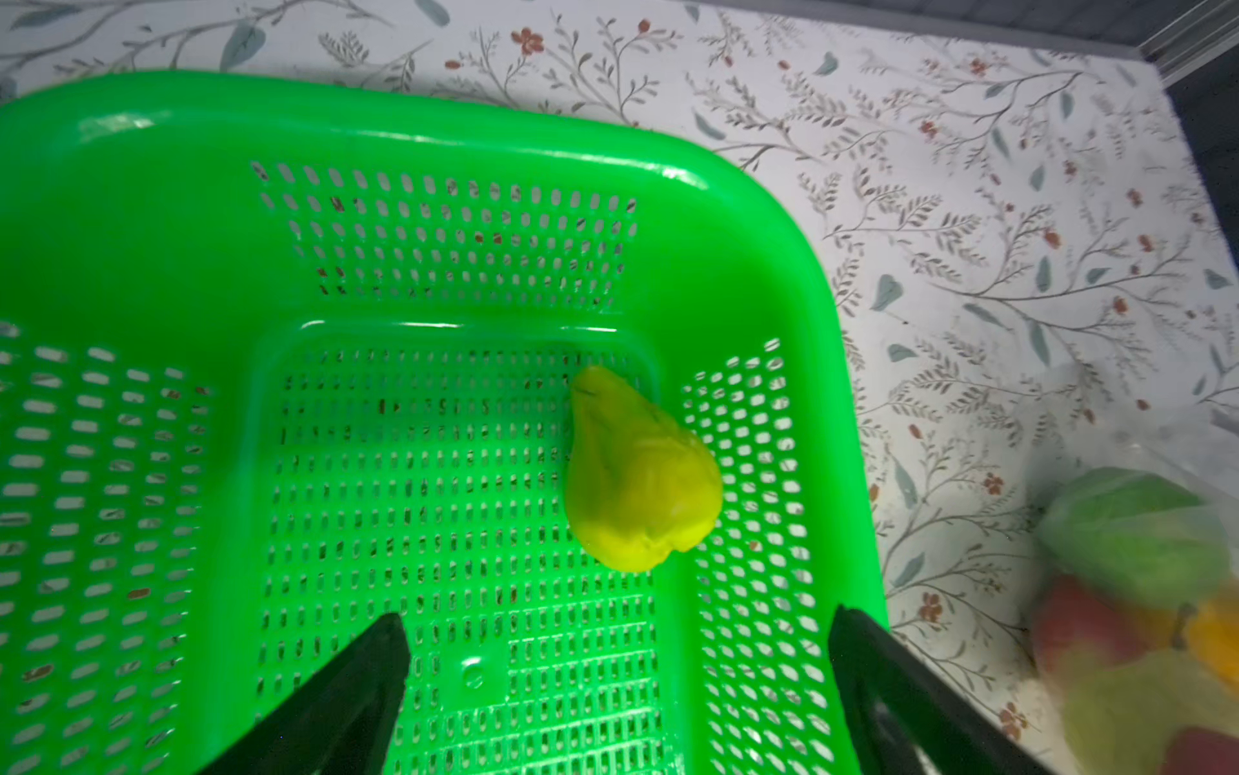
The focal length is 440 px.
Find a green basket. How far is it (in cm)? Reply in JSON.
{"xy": [315, 289], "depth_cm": 18.8}
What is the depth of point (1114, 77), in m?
0.401
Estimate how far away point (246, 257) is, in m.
0.159
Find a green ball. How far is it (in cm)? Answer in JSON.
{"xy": [1129, 531], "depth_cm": 22.6}
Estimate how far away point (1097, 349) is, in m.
0.326
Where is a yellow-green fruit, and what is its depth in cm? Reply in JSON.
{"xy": [643, 502], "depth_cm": 15.8}
